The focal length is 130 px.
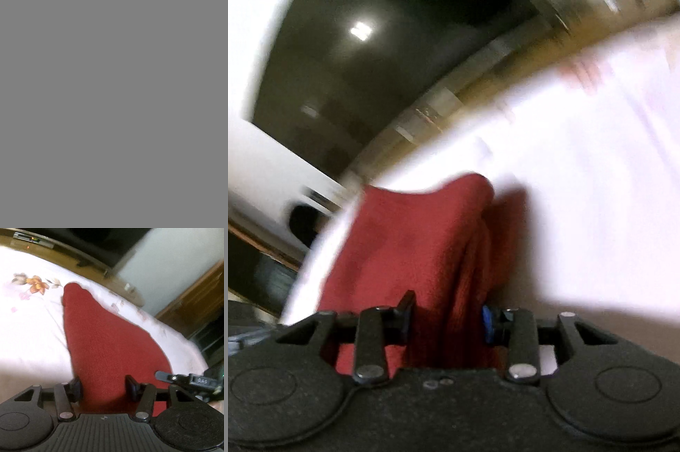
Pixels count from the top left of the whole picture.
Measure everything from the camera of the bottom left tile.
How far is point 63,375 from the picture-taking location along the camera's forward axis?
14.5cm

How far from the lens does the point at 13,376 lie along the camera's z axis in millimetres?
101

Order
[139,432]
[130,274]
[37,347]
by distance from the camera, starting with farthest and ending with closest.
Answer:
[130,274], [37,347], [139,432]

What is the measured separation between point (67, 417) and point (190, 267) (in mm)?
1602

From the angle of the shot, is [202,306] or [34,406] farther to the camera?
[202,306]

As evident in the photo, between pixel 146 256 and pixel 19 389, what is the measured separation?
1.222 meters

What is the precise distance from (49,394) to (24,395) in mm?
20

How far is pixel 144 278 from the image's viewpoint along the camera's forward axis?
1.147 metres

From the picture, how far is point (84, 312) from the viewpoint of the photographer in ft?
0.634

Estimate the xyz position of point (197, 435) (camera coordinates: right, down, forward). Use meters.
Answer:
(0.040, 0.042, 0.037)

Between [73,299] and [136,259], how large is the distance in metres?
1.021

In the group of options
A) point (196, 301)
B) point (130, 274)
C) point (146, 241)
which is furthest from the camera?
point (196, 301)

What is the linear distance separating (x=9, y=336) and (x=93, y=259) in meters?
0.722

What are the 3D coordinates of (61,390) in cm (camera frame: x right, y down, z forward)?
(-3.8, 3.7, 8.8)

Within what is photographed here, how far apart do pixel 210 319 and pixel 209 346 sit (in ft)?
4.937

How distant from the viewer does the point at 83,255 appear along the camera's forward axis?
0.622m

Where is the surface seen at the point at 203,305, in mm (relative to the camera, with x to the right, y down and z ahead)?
(1252, -489, 1399)

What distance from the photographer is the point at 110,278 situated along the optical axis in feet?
2.758

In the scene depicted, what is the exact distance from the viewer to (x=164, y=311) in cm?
144.3

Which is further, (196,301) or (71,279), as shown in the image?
(196,301)

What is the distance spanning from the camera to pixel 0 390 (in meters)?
0.082

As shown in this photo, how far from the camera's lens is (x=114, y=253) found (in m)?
0.658

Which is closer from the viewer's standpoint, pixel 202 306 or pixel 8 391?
pixel 8 391
